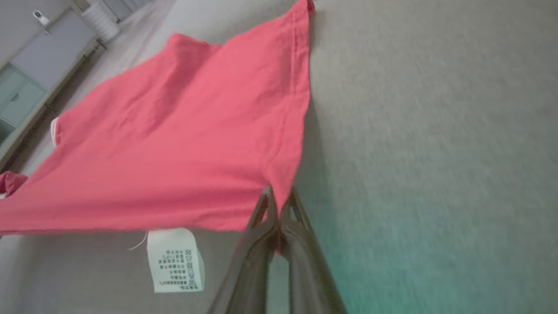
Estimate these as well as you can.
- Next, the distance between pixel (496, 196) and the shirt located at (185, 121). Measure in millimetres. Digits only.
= 247
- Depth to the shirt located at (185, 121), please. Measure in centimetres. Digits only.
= 24.1
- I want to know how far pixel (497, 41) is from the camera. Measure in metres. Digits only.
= 0.166
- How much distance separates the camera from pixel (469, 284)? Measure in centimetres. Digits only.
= 10.5
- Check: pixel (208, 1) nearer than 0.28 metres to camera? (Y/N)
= N
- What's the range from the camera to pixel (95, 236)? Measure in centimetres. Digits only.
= 22.4
